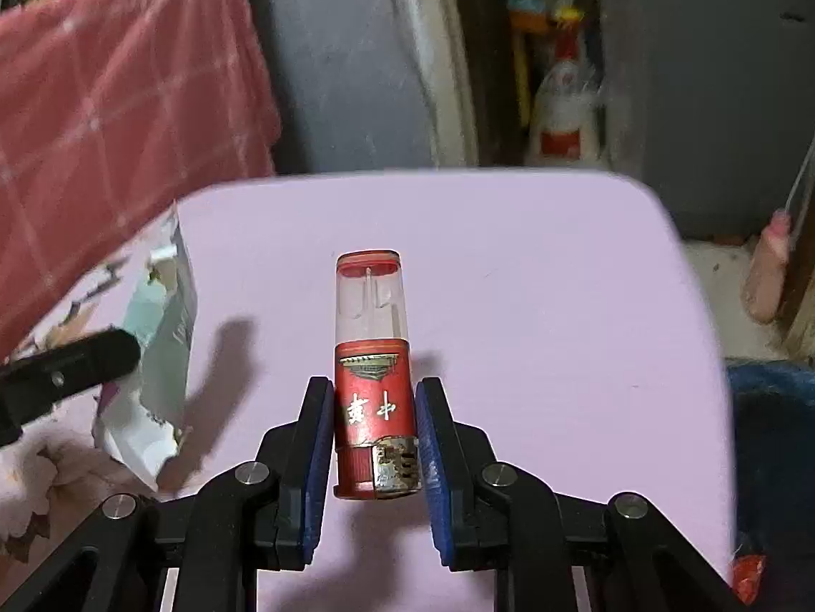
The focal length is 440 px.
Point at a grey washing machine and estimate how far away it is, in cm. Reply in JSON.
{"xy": [712, 84], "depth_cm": 63.2}
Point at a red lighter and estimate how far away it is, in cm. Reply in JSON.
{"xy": [378, 459], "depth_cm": 10.1}
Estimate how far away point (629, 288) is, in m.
0.187
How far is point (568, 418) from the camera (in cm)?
14.3
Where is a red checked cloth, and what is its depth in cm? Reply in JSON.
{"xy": [16, 149], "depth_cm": 26.6}
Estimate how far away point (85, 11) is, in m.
0.295
